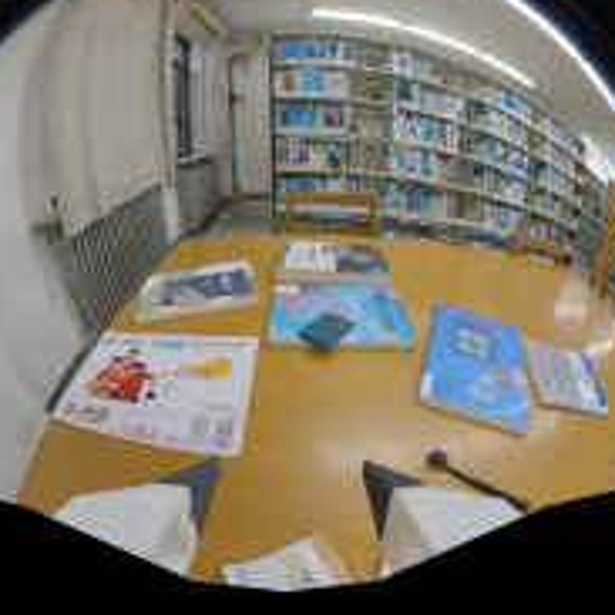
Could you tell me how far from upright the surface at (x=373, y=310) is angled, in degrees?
89°

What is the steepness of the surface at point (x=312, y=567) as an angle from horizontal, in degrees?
5°

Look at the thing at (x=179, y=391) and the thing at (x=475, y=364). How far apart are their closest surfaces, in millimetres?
239 millimetres

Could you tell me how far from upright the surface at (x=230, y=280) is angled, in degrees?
89°

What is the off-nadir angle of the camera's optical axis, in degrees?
57°

